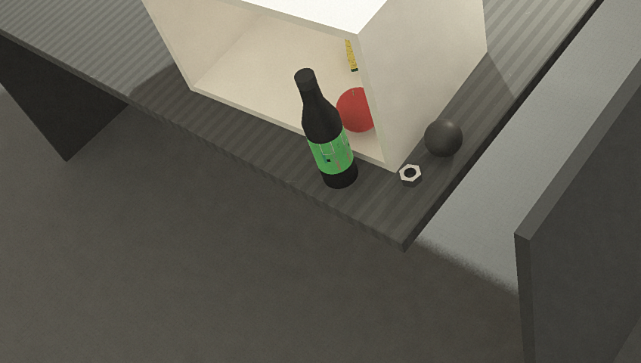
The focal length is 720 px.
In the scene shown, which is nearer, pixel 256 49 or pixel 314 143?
pixel 314 143

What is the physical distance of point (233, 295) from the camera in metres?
1.98

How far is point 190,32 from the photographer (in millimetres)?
1359

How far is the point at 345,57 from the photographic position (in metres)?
1.35

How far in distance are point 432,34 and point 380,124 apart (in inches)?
6.48

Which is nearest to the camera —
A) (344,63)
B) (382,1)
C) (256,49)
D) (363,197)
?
(382,1)

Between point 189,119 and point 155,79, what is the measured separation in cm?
16.2

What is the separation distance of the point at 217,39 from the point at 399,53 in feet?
1.62

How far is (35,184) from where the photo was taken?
8.078 feet

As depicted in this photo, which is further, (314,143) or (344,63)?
(344,63)

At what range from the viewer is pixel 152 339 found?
6.427 feet

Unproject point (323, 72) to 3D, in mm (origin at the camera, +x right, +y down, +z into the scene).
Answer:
(5, -203, 1344)

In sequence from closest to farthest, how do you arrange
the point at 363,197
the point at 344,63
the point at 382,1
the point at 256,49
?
the point at 382,1, the point at 363,197, the point at 344,63, the point at 256,49

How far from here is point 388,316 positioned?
1824 millimetres

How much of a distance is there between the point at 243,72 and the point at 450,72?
41.4cm

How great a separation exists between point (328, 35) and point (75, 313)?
3.903 feet

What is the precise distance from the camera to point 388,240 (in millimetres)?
1117

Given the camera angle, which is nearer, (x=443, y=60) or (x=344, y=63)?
(x=443, y=60)

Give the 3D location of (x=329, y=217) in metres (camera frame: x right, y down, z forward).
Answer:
(0.025, 0.103, 2.062)

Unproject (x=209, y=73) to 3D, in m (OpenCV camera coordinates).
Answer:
(-0.218, -0.212, 1.424)

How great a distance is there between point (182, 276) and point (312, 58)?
93.5 centimetres

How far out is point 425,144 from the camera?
1.15 meters

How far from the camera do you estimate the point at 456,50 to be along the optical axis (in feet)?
3.93
